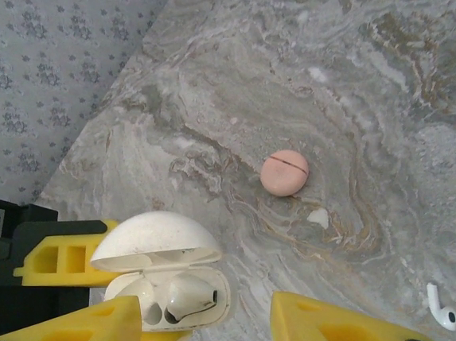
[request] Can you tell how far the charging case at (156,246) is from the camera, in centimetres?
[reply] 9.8
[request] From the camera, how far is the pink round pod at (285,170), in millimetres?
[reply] 314
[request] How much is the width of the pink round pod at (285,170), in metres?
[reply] 0.049
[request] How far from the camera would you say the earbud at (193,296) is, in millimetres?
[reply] 100
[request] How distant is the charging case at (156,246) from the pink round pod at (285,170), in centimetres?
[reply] 24.1
